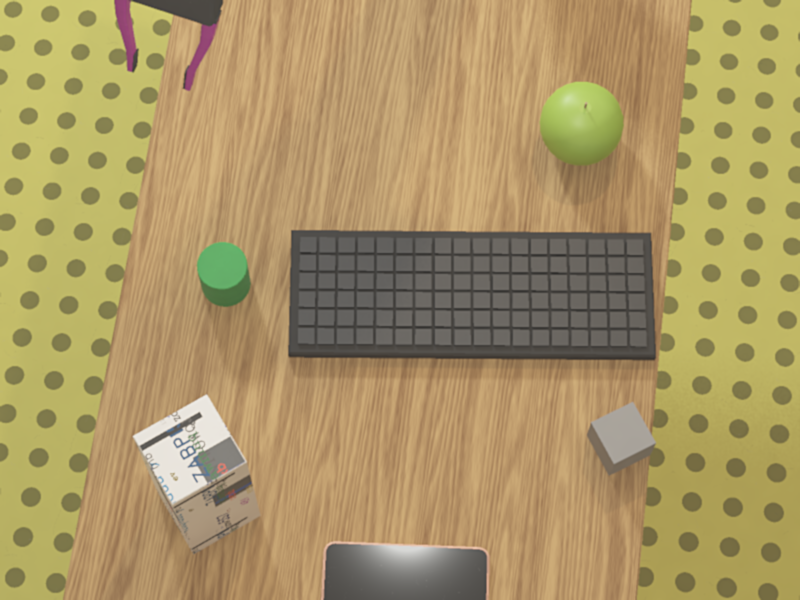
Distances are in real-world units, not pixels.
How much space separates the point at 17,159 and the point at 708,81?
1.067m

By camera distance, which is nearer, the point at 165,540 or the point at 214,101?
the point at 165,540

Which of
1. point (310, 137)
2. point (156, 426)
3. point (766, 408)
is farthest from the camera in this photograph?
point (766, 408)

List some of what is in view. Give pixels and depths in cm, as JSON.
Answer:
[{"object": "keyboard", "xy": [471, 295], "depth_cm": 195.7}, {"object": "cube", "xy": [620, 438], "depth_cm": 187.7}]

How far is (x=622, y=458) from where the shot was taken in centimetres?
187.0

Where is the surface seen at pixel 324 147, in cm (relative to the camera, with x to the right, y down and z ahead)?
(-7.7, -15.5, 202.3)

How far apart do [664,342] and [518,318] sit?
1034 mm

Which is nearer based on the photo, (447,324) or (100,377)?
(447,324)

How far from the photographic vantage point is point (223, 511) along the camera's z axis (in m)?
1.807

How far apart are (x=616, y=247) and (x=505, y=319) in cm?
13.4

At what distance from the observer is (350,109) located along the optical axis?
2.038m

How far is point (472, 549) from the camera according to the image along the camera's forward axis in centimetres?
187.8

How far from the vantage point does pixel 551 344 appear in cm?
194.0

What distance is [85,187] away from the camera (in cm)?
301.8

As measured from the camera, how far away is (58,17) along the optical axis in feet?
10.214

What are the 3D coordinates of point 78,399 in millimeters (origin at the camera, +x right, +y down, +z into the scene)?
(-469, 145, 2907)

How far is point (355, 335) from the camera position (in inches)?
76.46

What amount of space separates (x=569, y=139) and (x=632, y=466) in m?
0.325
